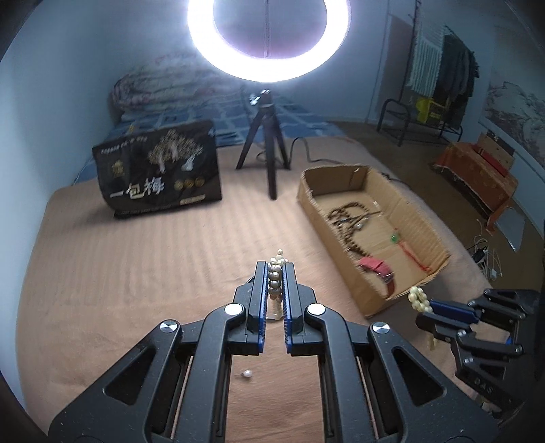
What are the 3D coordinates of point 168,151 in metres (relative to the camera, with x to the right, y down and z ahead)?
(-0.174, -0.105, 0.310)

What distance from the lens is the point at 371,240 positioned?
1.082 feet

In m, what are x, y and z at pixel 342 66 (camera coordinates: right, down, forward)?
(0.626, -1.329, 1.461)

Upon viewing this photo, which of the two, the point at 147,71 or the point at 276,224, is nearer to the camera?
the point at 276,224

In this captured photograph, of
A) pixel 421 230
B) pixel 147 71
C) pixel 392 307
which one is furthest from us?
pixel 147 71

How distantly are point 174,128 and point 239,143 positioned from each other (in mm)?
319

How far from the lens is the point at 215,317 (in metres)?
0.075

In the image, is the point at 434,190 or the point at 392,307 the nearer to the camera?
the point at 392,307

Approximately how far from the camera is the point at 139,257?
27.8 centimetres

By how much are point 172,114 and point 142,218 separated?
0.723 meters

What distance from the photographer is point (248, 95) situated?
1.101m

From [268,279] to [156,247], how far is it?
257mm

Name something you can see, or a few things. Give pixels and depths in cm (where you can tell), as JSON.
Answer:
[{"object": "tan blanket", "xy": [136, 273], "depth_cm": 25.8}, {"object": "pearl necklace", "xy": [276, 273]}]

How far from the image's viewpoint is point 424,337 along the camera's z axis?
0.668 ft

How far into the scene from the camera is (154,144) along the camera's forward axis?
0.964 ft

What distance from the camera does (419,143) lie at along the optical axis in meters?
1.743

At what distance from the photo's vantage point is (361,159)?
22.09 inches

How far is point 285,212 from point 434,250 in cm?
27.4
